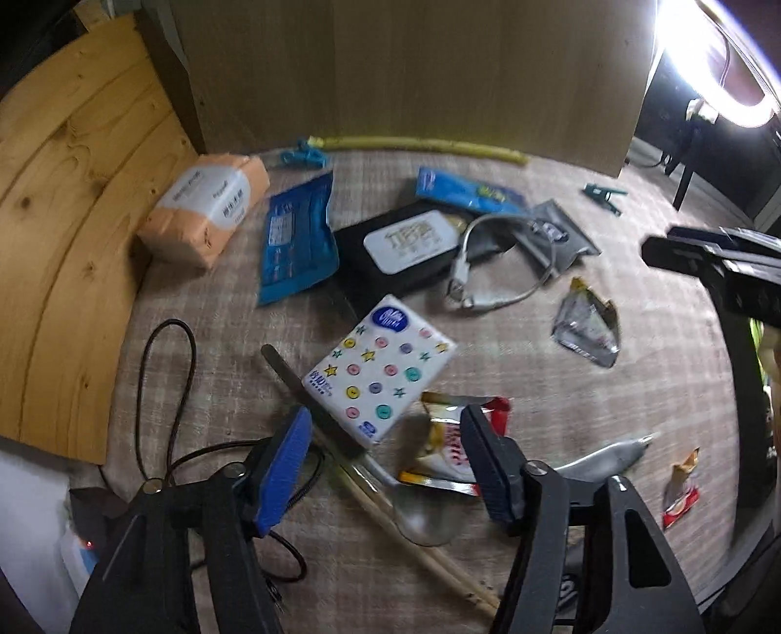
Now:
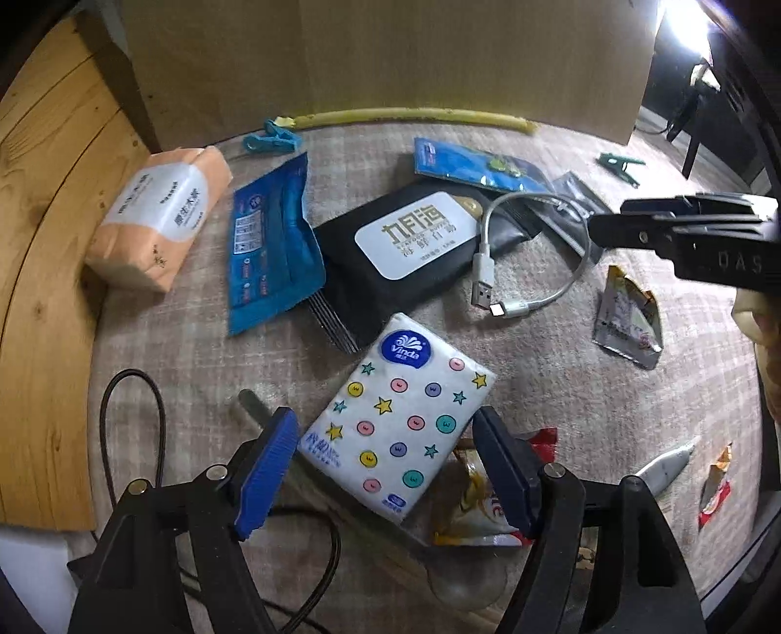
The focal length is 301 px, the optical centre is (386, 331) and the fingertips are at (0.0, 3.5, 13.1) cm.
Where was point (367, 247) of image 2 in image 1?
[372, 249]
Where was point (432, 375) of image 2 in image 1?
[407, 338]
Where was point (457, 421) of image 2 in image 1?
[422, 373]
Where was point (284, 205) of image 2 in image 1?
[311, 211]
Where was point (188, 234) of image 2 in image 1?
[231, 225]
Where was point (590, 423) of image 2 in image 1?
[544, 402]
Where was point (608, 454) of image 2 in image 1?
[560, 432]
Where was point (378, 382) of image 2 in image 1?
[366, 339]
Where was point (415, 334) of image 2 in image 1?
[398, 309]
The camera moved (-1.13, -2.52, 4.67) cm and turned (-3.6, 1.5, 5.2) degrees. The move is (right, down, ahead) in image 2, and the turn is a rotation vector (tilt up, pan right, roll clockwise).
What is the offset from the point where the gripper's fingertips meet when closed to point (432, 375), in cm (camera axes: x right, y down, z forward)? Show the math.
In image 1: (407, 338)
Lens distortion: small
With the camera's turn undone = (407, 338) rotated by (3.6, -1.5, -5.2) degrees = (399, 318)
Disparity in y = 318 − 375 = -57 px
Pixels from centre = 318 − 331 = -13 px
Depth = (focal length × move down − pixels from centre × move ahead) ÷ disparity = (301 × (-2.52) − (-13) × 4.67) ÷ (-57) = (-758.52 − (-60.71)) ÷ (-57) = -697.81 ÷ (-57) = 12.2 cm
Right of the camera = (x − centre x) × depth ÷ focal length = (432 − 386) × 12.2 ÷ 301 = 1.9 cm
Down from the camera = (y − centre y) × depth ÷ focal length = (375 − 331) × 12.2 ÷ 301 = 1.8 cm
Offset = (right, down, depth) − fingertips = (1.9, 1.8, 12.2) − (0.0, 3.5, 13.1) = (1.9, -1.7, -0.9) cm
Between the fingers? no
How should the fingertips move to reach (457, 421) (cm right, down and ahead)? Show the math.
In image 1: (422, 373)
Lens distortion: small
With the camera's turn undone = (422, 373) rotated by (3.6, -1.5, -5.2) degrees = (417, 351)
Disparity in y = 351 − 421 = -70 px
Pixels from centre = 351 − 331 = 20 px
Depth = (focal length × move down − pixels from centre × move ahead) ÷ disparity = (301 × (-2.52) − 20 × 4.67) ÷ (-70) = (-758.52 − 93.4) ÷ (-70) = -851.92 ÷ (-70) = 12.2 cm
Right of the camera ≈ 3.0 cm
Down from the camera ≈ 3.8 cm
Offset = (right, down, depth) − fingertips = (3.0, 3.8, 12.2) − (0.0, 3.5, 13.1) = (3.0, 0.3, -0.9) cm
Between the fingers? maybe
